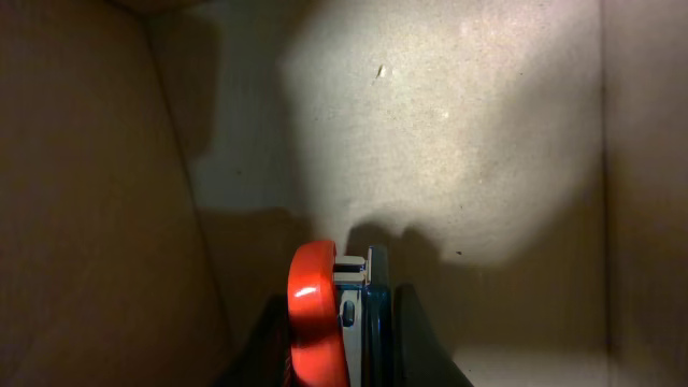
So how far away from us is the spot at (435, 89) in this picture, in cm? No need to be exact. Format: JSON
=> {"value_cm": 10}
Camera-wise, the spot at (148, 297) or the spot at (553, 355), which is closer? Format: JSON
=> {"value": "spot at (148, 297)"}
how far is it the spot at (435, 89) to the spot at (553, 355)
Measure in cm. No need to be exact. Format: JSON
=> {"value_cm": 10}
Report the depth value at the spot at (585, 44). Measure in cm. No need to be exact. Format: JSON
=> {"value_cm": 10}
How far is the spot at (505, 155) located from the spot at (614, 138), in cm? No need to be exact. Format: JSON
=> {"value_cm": 3}
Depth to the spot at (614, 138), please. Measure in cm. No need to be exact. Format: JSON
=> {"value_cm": 10}
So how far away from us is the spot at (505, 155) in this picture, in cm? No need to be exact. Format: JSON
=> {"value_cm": 11}
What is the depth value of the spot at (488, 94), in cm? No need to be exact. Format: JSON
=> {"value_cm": 10}
